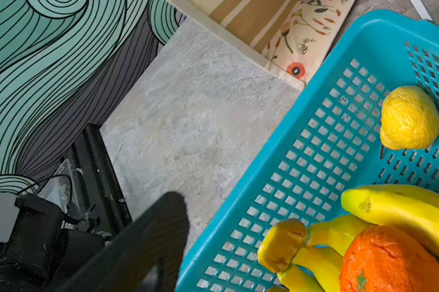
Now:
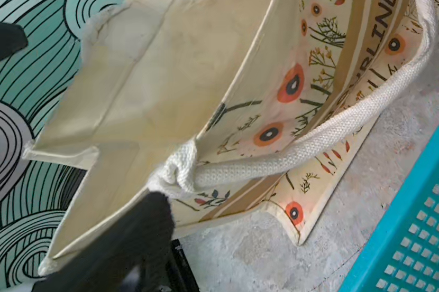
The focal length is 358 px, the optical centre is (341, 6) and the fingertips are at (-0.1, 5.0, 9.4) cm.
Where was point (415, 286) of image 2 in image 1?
[304, 194]
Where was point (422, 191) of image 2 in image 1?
[305, 112]
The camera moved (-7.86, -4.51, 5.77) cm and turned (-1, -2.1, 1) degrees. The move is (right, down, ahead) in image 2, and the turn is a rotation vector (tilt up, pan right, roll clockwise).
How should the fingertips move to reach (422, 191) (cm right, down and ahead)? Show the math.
Match in image 1: (305, 112)
Lens distortion: small
With the camera's turn undone = (305, 112) rotated by (1, 2.1, -1) degrees = (320, 105)
Disparity in x = 320 - 422 = -102 px
Pixels from centre = 320 - 341 = -21 px
Depth = (focal length * move right - pixels from centre * move ahead) / disparity = (358 * (-7.86) - (-21) * 5.77) / (-102) = (-2813.88 - (-121.17)) / (-102) = -2692.71 / (-102) = 26.4 cm
Right of the camera: about 5.9 cm
Down from the camera: about 12.8 cm
Offset = (right, down, depth) - fingertips = (5.9, 12.8, 26.4) - (-0.1, 5.0, 9.4) = (6.0, 7.8, 17.0) cm
Would the fingertips close on that exact spot? no
